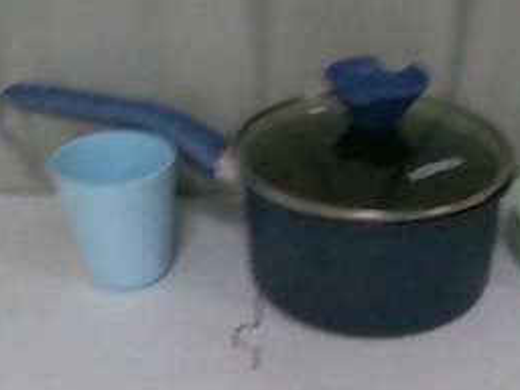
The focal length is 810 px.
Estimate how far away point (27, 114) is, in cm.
56.7
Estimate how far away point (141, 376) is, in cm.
46.6
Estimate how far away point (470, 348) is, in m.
0.49
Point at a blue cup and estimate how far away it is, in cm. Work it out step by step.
Position in the image: (114, 244)
Edges: (112, 131), (112, 289)
Apparent span = 289 − 131 = 158 px
Actual span ≈ 10.3 cm
Distance = focal length × actual span ÷ apparent span = 810 × 10.3 ÷ 158 = 52.8 cm
